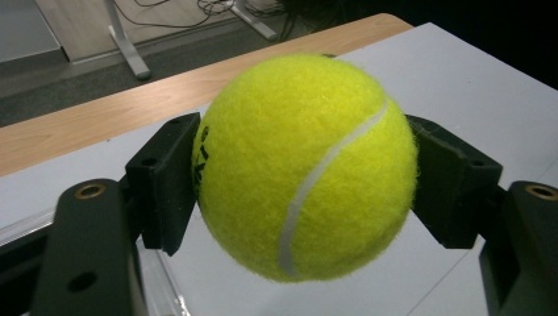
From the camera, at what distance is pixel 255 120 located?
0.057m

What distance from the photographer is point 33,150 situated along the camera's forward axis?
0.320 m

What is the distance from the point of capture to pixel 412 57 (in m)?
0.476

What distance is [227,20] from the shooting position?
1940 mm

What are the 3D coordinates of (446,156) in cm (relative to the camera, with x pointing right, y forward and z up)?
(4.8, 8.1, 0.1)

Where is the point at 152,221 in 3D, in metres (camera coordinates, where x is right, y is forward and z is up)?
(-0.034, 0.077, -0.017)

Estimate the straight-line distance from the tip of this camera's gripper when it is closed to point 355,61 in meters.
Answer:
0.389

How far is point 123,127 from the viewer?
0.351 meters

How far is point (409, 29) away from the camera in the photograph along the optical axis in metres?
0.576

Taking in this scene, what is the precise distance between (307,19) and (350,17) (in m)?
0.413

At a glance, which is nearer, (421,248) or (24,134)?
(421,248)

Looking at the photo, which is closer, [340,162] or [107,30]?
[340,162]

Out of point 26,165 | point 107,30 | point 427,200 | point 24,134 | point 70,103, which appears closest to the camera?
point 427,200

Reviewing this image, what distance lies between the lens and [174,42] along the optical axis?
1.692 metres

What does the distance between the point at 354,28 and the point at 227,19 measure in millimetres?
1625

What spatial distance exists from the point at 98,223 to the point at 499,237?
95 millimetres

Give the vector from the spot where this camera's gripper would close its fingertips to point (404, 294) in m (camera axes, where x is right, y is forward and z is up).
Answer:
(0.098, 0.124, -0.116)

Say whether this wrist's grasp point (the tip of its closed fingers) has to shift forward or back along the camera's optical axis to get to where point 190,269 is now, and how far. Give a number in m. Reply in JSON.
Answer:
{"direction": "forward", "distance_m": 0.119}

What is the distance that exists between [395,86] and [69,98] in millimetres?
1459

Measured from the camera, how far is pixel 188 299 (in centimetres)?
21.3

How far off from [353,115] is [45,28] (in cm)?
197.1

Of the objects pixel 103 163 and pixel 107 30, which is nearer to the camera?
pixel 103 163

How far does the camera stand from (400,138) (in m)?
0.064

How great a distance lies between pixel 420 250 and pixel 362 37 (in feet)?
1.417

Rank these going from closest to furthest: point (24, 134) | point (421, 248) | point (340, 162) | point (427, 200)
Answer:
point (340, 162), point (427, 200), point (421, 248), point (24, 134)

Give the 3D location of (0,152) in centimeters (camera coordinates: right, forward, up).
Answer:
(-30.9, 31.5, 0.7)

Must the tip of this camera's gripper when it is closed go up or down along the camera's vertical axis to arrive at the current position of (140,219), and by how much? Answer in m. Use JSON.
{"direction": "down", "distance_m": 0.021}
